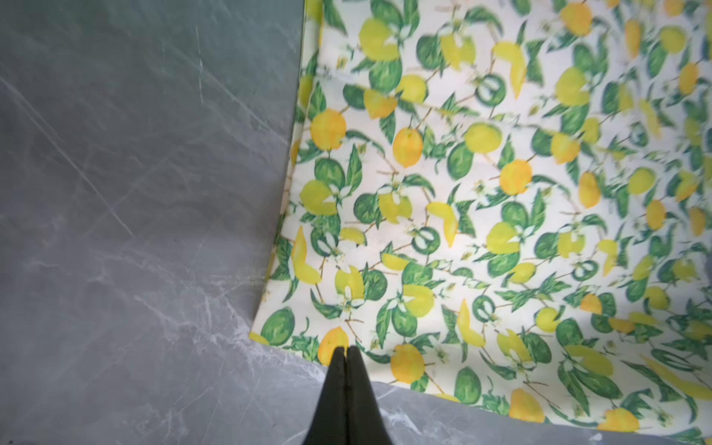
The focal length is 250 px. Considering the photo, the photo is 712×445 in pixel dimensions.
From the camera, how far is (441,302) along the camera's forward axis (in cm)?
17.7

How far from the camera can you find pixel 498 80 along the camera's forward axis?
0.526ft

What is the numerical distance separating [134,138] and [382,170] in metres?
0.151

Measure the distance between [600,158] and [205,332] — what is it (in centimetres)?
29.2

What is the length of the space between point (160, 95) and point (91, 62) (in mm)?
38

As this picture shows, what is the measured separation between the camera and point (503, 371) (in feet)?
0.569

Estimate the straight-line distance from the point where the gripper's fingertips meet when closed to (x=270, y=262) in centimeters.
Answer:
8.3

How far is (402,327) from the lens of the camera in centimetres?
17.1

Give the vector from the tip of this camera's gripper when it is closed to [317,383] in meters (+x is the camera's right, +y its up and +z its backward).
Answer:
(-0.021, -0.060, -0.084)

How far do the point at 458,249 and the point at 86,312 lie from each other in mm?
239

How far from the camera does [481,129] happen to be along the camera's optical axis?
16.6cm

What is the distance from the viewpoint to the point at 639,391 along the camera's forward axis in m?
0.167

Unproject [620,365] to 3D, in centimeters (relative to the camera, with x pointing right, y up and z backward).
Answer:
(19.8, -10.0, -18.0)

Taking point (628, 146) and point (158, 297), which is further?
point (628, 146)

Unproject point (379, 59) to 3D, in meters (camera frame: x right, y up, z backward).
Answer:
(0.020, 0.092, -0.155)

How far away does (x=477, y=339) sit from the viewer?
0.593 feet

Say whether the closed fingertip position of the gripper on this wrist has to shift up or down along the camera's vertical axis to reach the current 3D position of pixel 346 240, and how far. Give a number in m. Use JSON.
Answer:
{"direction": "up", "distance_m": 0.037}

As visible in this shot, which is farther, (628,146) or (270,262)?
(628,146)

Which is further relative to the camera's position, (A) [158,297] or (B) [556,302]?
(B) [556,302]

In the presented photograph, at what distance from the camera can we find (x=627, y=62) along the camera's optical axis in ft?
0.553

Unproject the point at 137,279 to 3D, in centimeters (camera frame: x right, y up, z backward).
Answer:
(-13.1, -3.6, -15.5)

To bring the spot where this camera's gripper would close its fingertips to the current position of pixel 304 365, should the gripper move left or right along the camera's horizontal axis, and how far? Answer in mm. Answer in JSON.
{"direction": "left", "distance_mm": 29}

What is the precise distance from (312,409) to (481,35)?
26.1cm

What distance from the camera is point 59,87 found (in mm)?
141

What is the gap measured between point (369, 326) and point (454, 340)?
0.066 metres
